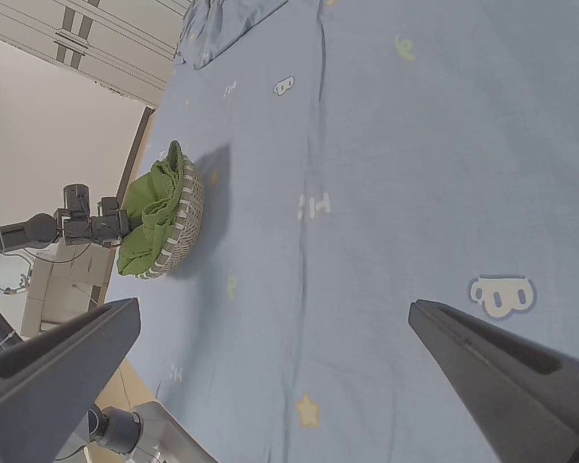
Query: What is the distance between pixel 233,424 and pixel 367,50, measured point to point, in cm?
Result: approx. 55.5cm
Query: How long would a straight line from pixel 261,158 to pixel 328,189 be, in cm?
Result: approx. 16.7cm
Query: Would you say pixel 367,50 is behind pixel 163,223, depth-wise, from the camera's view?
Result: no
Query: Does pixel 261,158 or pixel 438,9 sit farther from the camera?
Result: pixel 261,158
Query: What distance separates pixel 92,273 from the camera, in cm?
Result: approx. 276.4cm
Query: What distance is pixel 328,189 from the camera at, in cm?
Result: approx. 36.7cm
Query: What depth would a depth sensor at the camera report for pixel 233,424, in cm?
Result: approx. 39.3cm
